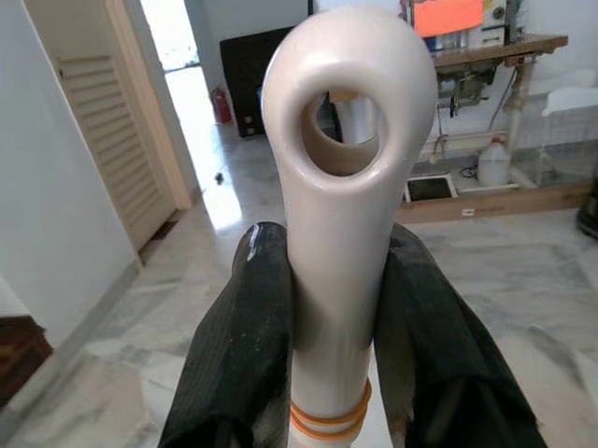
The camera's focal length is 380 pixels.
How far would I have to move to get from the spot at pixel (399,22) to the spot at pixel (339,218) in a straight line?
[A] 6.4 centimetres
[B] 2.4 centimetres
[C] 3.9 centimetres
[D] 1.4 centimetres
C
Say how far the spot at pixel (369,301) is from the spot at pixel (333,303).
0.9 centimetres
Find the depth of the spot at pixel (411,149).
[A] 6.3 centimetres
[B] 9.8 centimetres
A
If I drew a straight line from the spot at pixel (325,180) to the spot at pixel (308,265), how long would it be?
[A] 10.8 centimetres
[B] 1.8 centimetres
[C] 3.3 centimetres
[D] 6.0 centimetres
B
What's the depth of the spot at pixel (333,303) in this frame?
[A] 3.7 centimetres
[B] 7.7 centimetres
B
Distance of the spot at pixel (339,218) from the lens?
[A] 6.5 centimetres
[B] 9.6 centimetres
A
depth from camera for the spot at pixel (308,265)
[A] 3.7 centimetres
[B] 1.9 centimetres
[C] 7.3 centimetres
C
